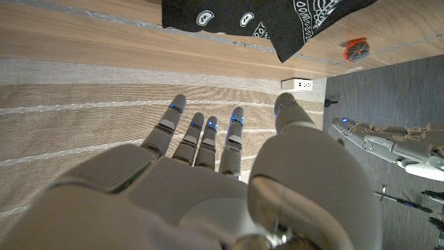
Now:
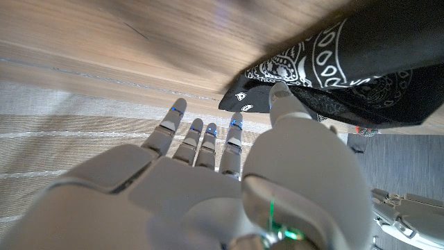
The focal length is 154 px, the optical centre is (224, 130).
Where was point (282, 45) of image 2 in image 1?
out of view
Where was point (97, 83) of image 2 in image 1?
out of view
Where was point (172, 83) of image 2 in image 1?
out of view
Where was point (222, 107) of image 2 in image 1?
[166, 22]
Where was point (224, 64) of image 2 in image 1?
out of view
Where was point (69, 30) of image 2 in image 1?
out of view
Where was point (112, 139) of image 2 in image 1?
[40, 115]
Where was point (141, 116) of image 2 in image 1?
[78, 80]
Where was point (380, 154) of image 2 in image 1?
[352, 101]
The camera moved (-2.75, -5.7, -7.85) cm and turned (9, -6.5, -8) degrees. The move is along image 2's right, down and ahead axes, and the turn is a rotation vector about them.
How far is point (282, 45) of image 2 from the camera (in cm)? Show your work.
In image 1: out of view, so can't triangulate
Depth ~ 13.3 cm
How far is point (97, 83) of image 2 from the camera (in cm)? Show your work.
In image 1: out of view, so can't triangulate
Depth ~ 33.3 cm
